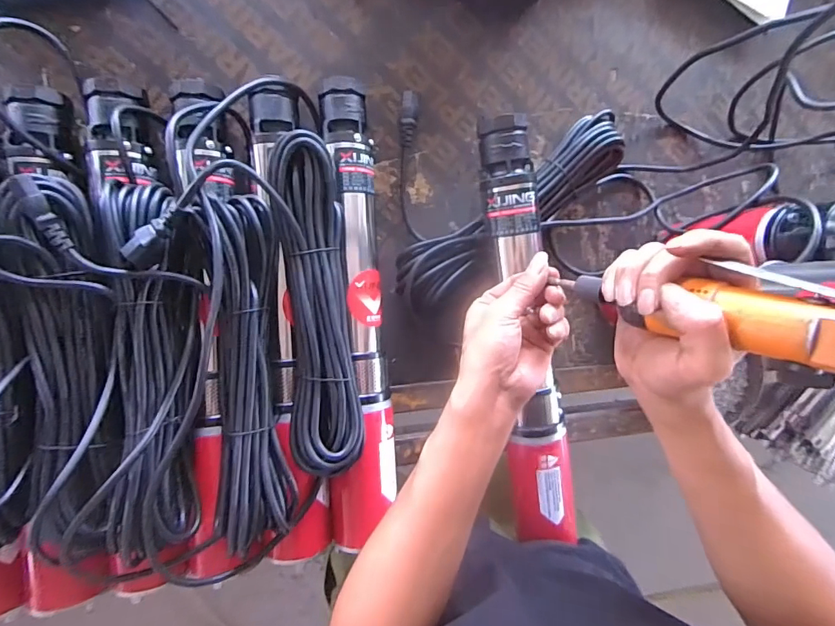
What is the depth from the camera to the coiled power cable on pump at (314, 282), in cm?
46.1
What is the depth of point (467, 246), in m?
0.537
